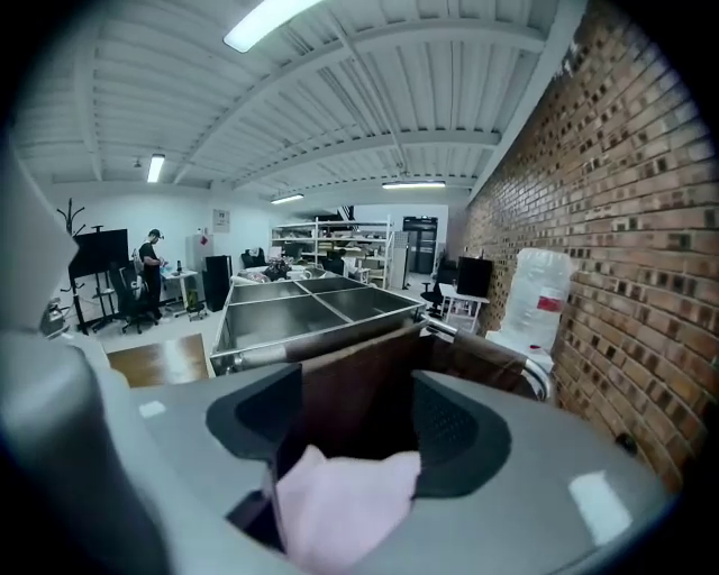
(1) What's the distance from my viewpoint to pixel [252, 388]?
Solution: Depth: 5.5 centimetres.
